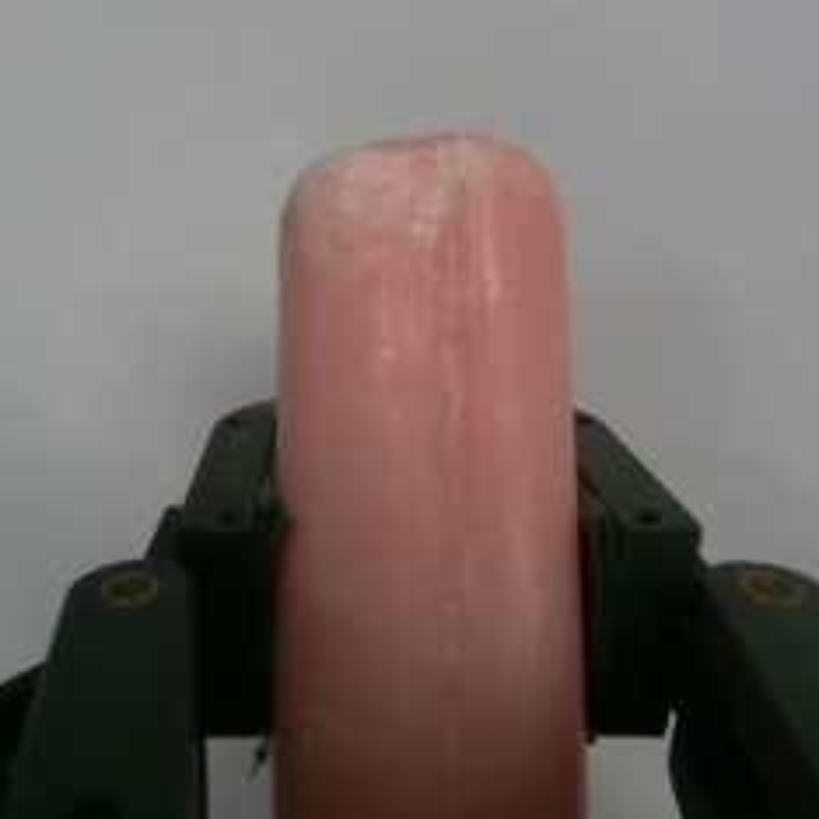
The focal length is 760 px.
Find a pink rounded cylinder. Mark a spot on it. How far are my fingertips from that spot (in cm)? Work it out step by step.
Where the fingertips would meet: pixel (398, 463), depth ~ 11.2 cm
Pink rounded cylinder: pixel (428, 589), depth ~ 7.2 cm
Ahead = object depth - fingertip depth = 7.2 - 11.2 = -4.0 cm
Right of the fingertips ~ 0.0 cm
Down from the fingertips ~ 1.0 cm
Distance = sqrt(ahead**2 + right**2 + down**2) = sqrt((-4.0)**2 + 0.0**2 + 1.0**2) = 4.1 cm
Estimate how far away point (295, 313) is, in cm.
7.8
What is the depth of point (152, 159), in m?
0.16
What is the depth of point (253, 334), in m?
0.15
